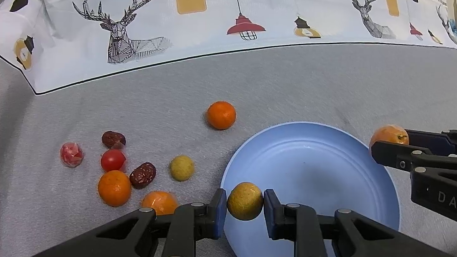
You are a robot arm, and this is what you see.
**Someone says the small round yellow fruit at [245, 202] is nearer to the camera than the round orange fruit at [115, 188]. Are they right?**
yes

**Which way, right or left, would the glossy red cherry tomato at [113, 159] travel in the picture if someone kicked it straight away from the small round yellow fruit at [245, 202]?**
left

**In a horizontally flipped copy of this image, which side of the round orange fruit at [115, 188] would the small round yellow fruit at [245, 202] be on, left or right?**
left

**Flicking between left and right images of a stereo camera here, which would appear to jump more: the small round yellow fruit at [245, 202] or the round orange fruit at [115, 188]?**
the small round yellow fruit

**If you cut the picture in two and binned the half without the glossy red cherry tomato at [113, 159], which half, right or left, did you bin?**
right

